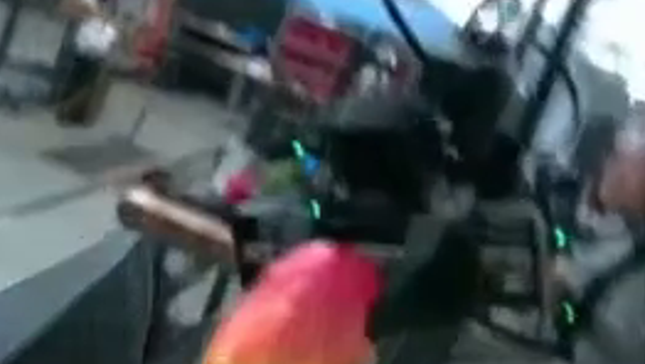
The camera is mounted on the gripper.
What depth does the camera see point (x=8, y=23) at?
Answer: I'd estimate 528.1 centimeters.
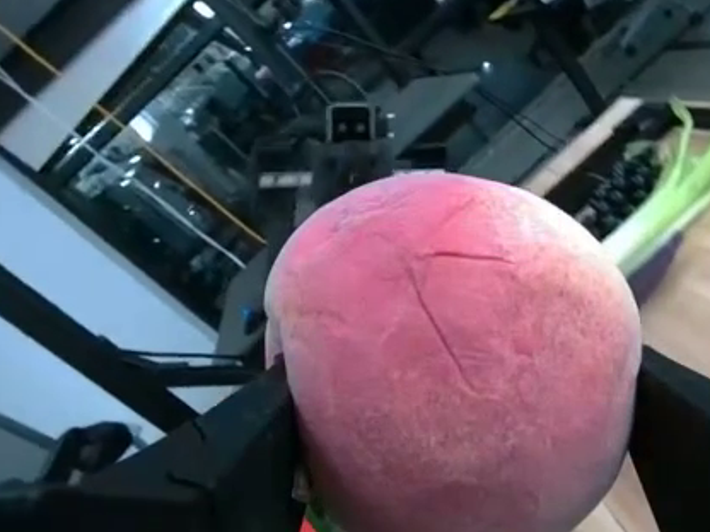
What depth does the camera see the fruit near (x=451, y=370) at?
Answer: I'd estimate 7.8 centimeters.
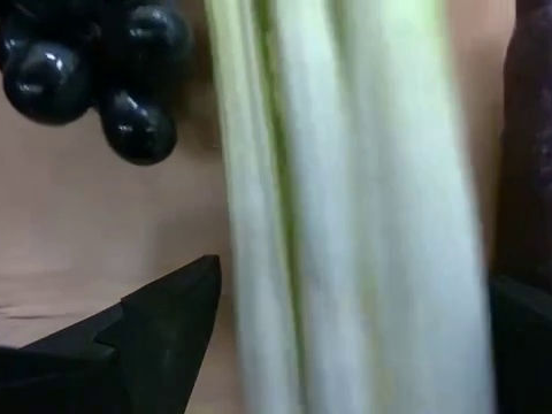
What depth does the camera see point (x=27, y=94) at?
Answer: I'd estimate 9.5 centimeters.
